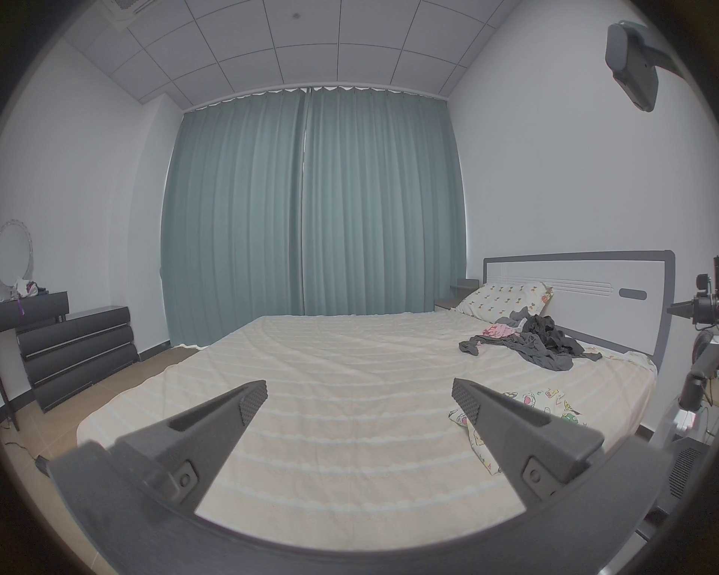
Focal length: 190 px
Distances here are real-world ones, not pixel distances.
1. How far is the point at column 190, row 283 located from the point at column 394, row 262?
I get 2.09 metres.
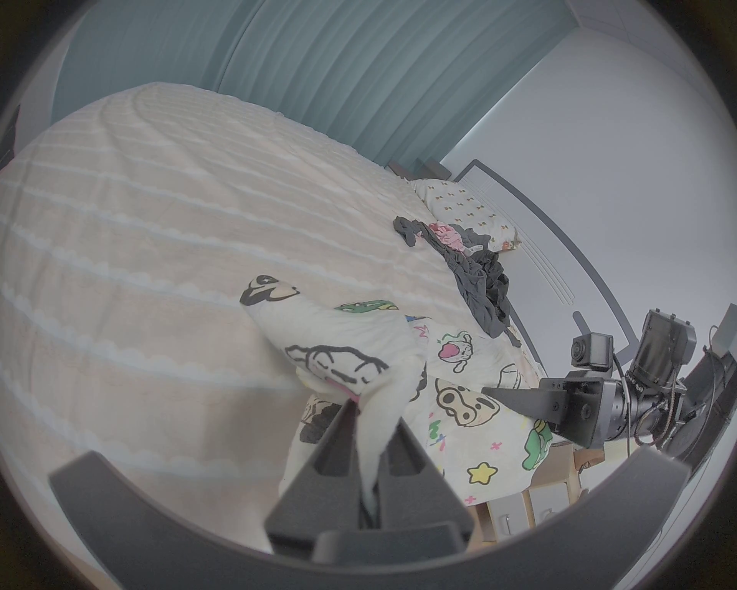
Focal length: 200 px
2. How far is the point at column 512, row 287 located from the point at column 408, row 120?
I get 1.35 metres.
